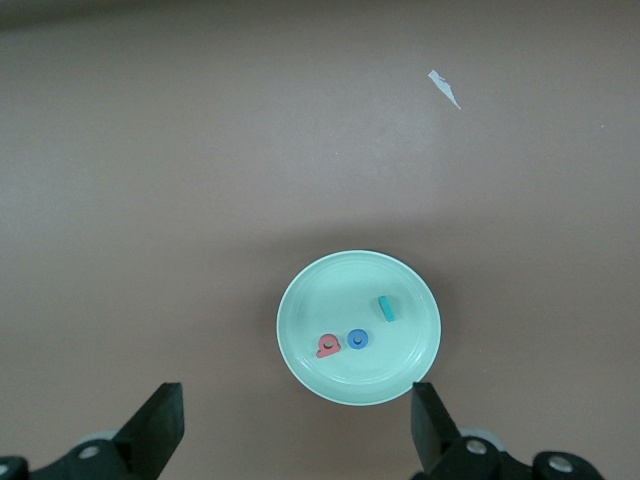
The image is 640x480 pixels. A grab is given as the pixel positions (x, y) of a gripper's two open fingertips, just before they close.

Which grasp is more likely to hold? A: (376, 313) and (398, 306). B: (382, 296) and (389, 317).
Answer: A

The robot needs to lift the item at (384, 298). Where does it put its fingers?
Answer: [[375, 311], [397, 304]]

